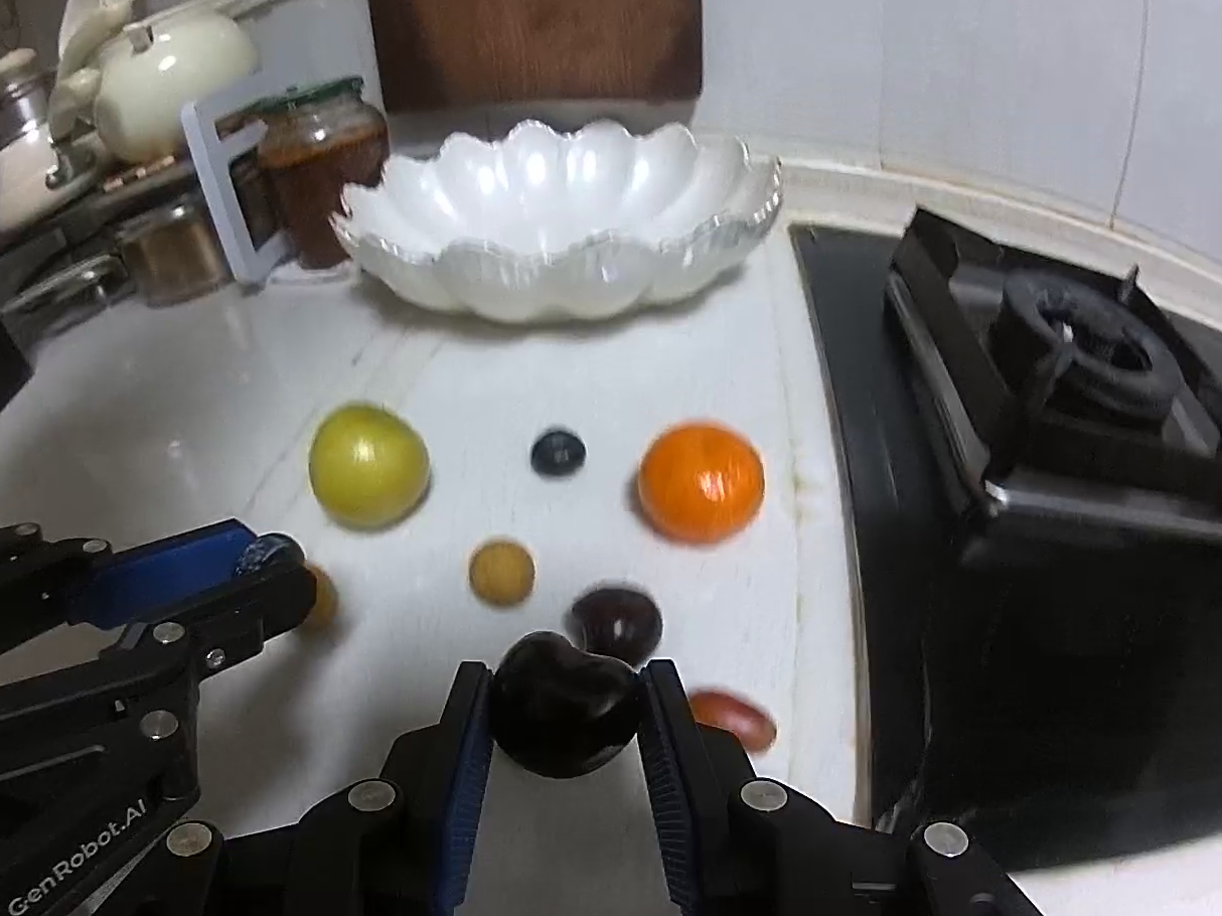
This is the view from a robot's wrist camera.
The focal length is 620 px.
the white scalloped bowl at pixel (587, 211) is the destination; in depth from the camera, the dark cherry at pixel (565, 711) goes farther
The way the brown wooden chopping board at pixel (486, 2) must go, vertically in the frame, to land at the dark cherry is down.
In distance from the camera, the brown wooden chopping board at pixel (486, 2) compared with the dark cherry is farther.
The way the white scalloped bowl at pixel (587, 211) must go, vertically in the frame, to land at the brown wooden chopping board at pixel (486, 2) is up.
